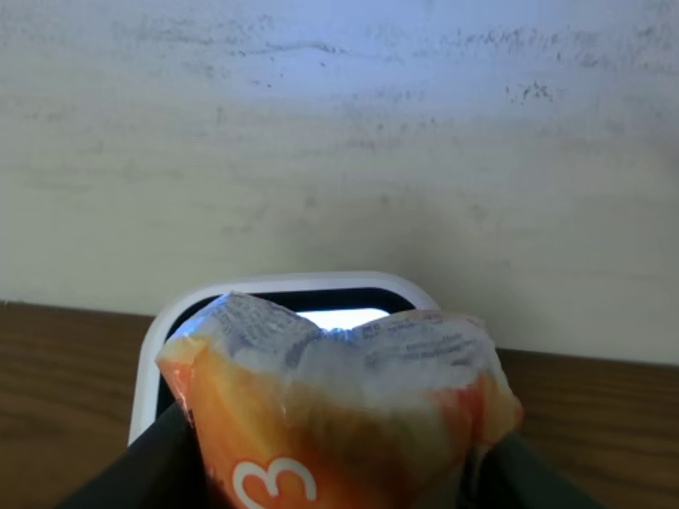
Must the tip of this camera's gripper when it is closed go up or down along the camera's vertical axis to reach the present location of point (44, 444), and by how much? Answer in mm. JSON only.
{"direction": "down", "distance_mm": 49}

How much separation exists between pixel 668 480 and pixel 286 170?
0.192 metres

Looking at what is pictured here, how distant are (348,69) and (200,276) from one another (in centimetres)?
11.7

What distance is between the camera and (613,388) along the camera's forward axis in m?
0.214

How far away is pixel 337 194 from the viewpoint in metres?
0.174

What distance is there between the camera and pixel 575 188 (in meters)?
0.164

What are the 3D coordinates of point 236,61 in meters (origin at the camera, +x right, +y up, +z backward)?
(-0.033, 0.062, -0.145)

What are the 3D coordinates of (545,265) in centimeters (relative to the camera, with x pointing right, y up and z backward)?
(8.3, -0.4, -18.8)

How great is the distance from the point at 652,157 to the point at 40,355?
0.919 ft

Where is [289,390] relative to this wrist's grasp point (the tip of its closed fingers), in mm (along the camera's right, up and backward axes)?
(-4, 15, 30)

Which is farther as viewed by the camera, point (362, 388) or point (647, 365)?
point (647, 365)

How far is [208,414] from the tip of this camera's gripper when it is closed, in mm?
33

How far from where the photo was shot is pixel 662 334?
0.684ft

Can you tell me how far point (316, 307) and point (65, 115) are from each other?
116 mm

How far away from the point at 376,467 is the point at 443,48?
0.119 meters

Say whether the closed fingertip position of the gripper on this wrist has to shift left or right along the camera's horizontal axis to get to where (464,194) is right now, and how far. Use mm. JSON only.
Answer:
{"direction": "right", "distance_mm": 49}

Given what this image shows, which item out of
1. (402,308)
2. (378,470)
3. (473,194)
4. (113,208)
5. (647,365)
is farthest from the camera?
(647,365)

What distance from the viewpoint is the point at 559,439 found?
196 mm

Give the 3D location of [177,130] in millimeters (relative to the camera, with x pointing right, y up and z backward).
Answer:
(-58, 44, -162)

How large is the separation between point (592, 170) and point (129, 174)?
0.170m

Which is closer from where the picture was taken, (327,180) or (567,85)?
(567,85)

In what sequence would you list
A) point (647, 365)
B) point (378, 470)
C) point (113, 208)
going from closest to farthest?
1. point (378, 470)
2. point (113, 208)
3. point (647, 365)

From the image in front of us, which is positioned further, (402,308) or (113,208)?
(113,208)

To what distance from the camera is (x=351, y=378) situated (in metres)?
0.069

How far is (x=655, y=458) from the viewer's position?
0.623 feet

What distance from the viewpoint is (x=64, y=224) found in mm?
199

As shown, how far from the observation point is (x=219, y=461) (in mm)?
68
